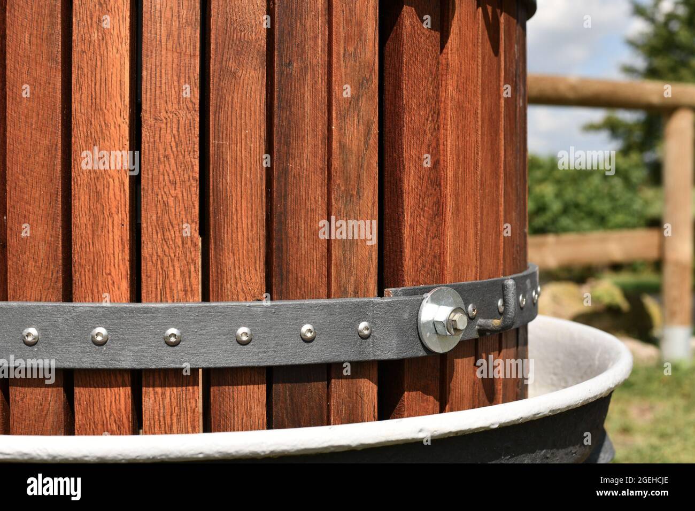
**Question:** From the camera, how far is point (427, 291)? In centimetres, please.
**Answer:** 79.0 centimetres

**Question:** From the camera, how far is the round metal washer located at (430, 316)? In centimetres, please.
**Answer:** 78.3 centimetres

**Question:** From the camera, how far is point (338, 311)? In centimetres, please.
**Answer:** 77.4 centimetres

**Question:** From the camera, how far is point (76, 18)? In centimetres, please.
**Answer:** 76.9 centimetres

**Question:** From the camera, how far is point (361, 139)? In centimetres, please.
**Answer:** 78.4 centimetres

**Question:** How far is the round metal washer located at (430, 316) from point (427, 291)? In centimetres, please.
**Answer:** 2.0 centimetres

